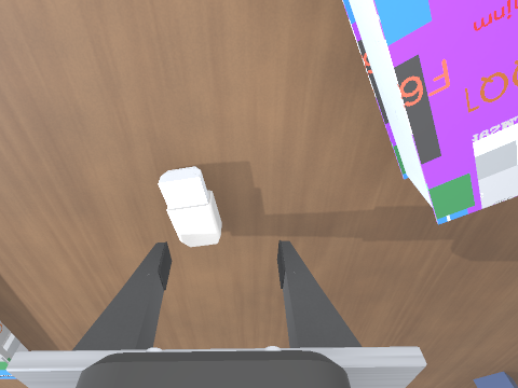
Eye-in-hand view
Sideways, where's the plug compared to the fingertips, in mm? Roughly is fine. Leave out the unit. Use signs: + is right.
-14
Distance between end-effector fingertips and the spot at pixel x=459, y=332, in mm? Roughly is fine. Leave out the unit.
216
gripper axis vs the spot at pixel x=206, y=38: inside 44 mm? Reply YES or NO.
NO
